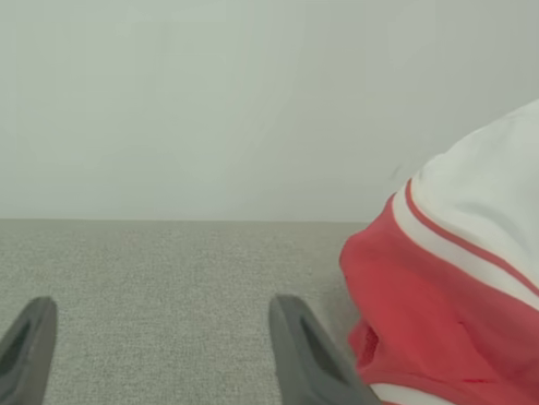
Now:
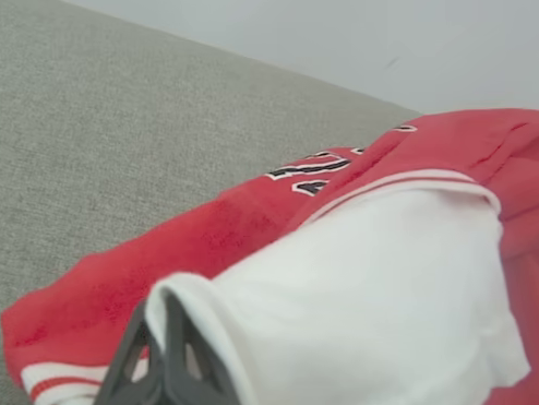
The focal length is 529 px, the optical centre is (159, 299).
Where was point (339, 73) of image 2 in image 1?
[344, 198]
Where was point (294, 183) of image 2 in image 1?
hidden
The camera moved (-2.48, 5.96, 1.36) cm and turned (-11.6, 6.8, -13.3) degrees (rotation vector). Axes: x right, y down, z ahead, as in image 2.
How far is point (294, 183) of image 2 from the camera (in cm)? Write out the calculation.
Match in image 1: hidden, so can't triangulate
Depth by eye ≈ 24.0 cm
